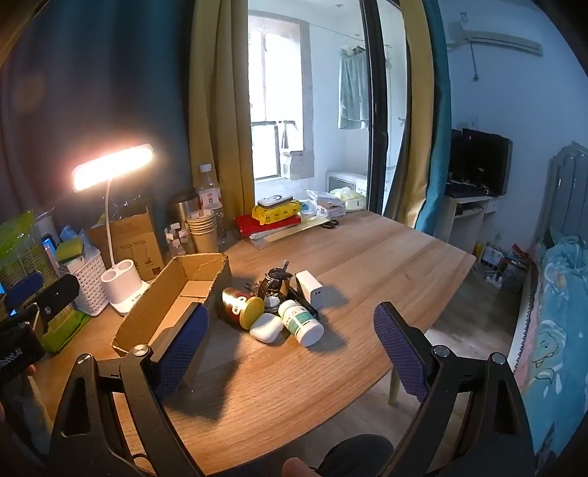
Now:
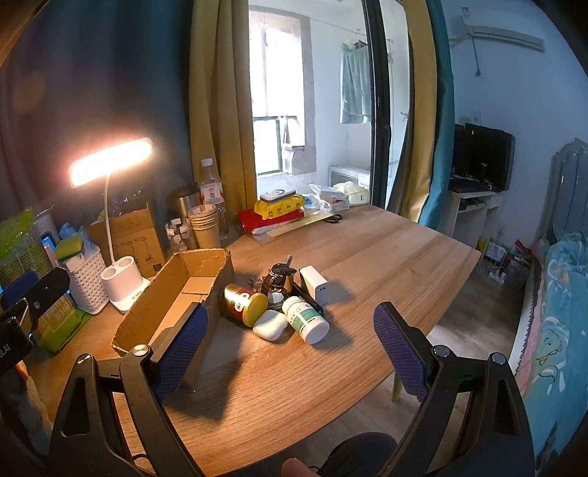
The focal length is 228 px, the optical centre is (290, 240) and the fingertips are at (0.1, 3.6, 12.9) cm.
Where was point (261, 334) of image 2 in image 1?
[257, 336]
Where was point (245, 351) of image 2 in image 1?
[241, 352]
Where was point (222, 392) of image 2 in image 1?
[219, 392]
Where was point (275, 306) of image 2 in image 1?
[271, 309]
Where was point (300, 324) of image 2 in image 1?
[295, 326]
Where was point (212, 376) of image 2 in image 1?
[209, 376]
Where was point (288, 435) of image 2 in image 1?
[283, 434]
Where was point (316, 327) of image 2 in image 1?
[311, 330]
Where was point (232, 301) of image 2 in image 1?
[230, 304]
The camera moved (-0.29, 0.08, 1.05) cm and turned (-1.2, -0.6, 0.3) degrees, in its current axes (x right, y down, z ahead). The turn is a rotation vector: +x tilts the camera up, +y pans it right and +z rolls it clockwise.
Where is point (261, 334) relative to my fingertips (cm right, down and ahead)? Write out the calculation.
Same point in image 1: (257, 336)
Lens distortion: small
Without the rotation = (257, 336) rotated by (1.2, 0.6, -0.3) degrees = (260, 330)
Parallax in y = 330 − 334 = -4 px, too small to triangulate
Estimated depth ≈ 31.6 cm
Right of the camera ≈ -4.3 cm
Down from the camera ≈ 14.0 cm
Offset = (right, down, depth) − fingertips = (-4.3, 14.0, 31.6) − (0.1, 3.6, 12.9) = (-4.4, 10.4, 18.7) cm
Between the fingers? no
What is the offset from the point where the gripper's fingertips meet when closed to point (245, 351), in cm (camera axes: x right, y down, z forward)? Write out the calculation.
Same point in image 1: (241, 352)
Lens distortion: too large to triangulate
Estimated depth ≈ 30.3 cm
Right of the camera ≈ -6.7 cm
Down from the camera ≈ 16.5 cm
Offset = (right, down, depth) − fingertips = (-6.7, 16.5, 30.3) − (0.1, 3.6, 12.9) = (-6.8, 12.9, 17.4) cm
Between the fingers? no
